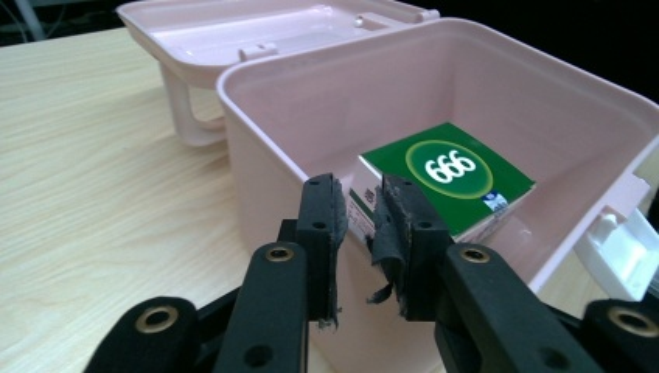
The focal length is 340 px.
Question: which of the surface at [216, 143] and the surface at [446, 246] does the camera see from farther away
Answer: The surface at [216, 143]

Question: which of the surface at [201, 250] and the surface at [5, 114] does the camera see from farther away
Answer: The surface at [5, 114]

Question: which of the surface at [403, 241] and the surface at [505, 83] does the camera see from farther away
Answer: The surface at [505, 83]

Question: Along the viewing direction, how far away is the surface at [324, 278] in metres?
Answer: 0.077 m

